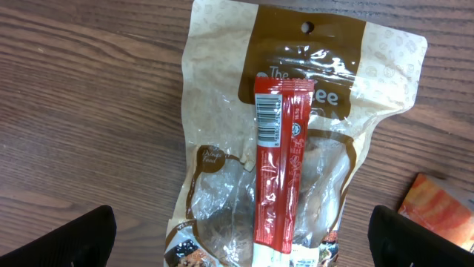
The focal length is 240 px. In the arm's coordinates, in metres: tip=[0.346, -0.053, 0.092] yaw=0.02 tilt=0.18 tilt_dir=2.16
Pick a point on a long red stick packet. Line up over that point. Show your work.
Long red stick packet: at (278, 170)
Spot straight below the gripper: (246, 152)
Error right in the image ≈ 0.021 m
Error up in the image ≈ -0.008 m
Image right, in the arm's axes = (cos(yaw), sin(yaw)) = (cos(0.02), sin(0.02)) = (1.000, 0.020)
Image up, in the arm's axes = (-sin(yaw), cos(yaw)) = (-0.020, 1.000)
Move = error right * image right + error up * image up = 0.021 * (1.000, 0.020) + (-0.008) * (-0.020, 1.000) = (0.021, -0.008) m
Goal = tip + move = (0.346, -0.053) + (0.021, -0.008) = (0.367, -0.061) m
Length of the move = sqrt(0.021^2 + (-0.008)^2) = 0.022 m
Lined up already (within 0.02 m)? 0.022 >= 0.02, so no
